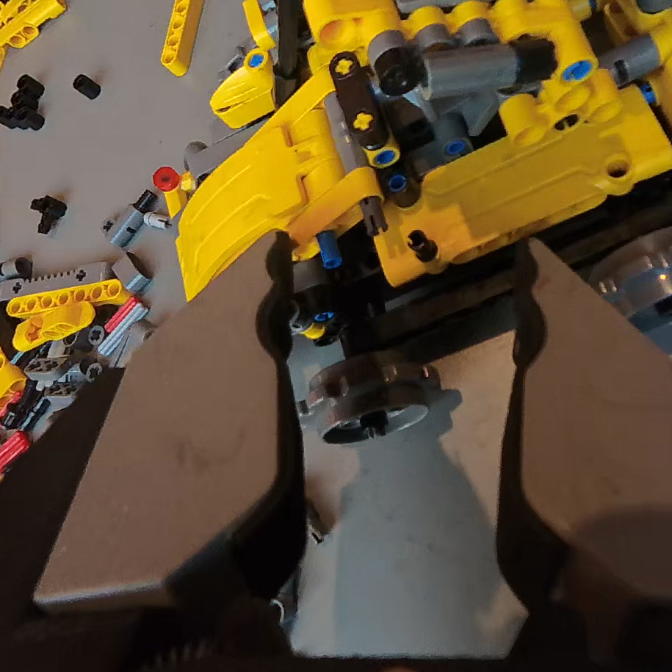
nearest to cam (point 194,95|point 264,545): point 264,545
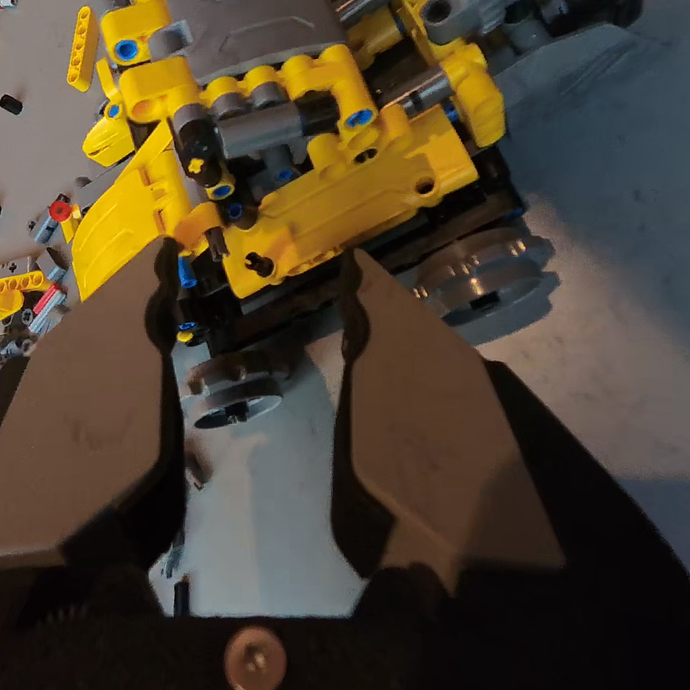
nearest to cam (point 664,656|point 379,380): point 664,656
